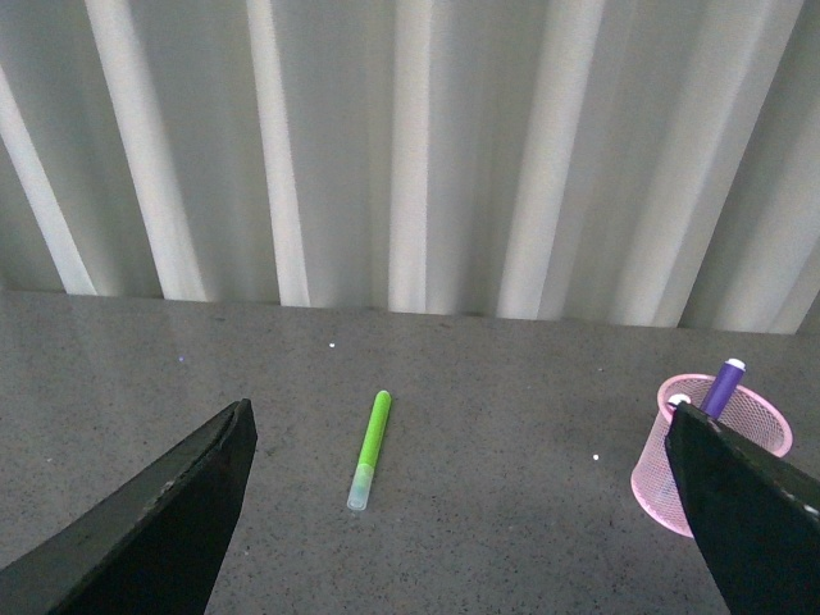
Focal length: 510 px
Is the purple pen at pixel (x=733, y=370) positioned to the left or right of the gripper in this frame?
Right
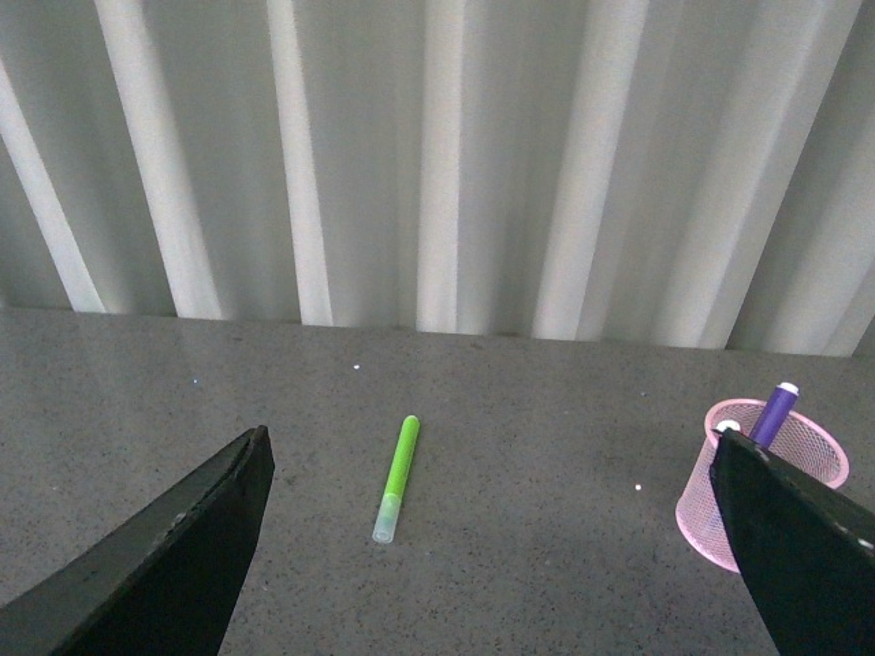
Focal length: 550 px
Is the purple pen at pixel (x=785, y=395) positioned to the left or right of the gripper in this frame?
Right
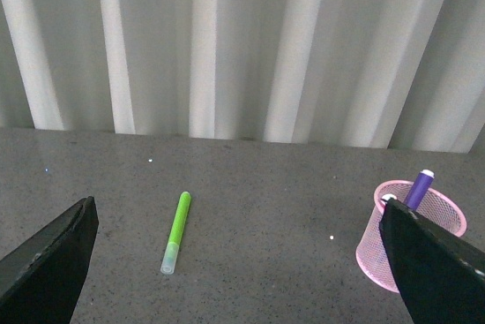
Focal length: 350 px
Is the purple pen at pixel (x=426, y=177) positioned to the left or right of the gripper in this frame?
Right
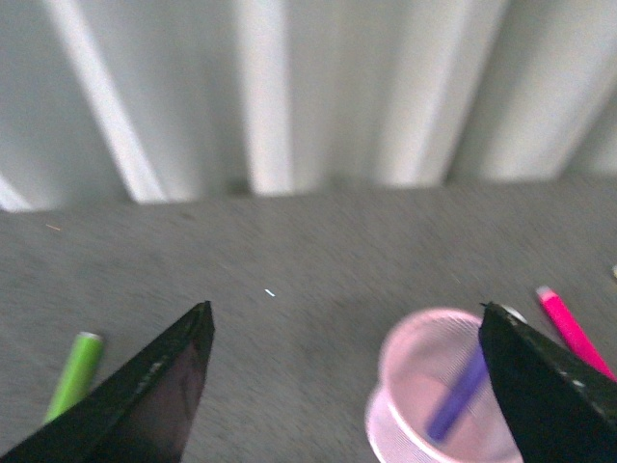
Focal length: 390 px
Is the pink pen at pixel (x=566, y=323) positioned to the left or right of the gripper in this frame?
Right
